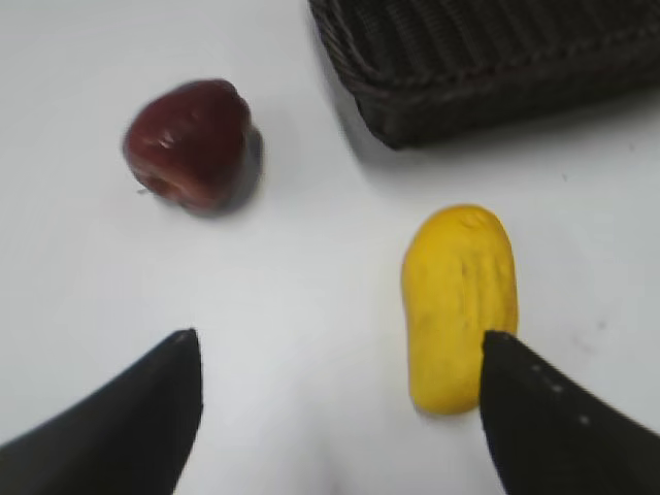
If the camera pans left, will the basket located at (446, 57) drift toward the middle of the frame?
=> no
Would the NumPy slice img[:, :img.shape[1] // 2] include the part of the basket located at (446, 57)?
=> no
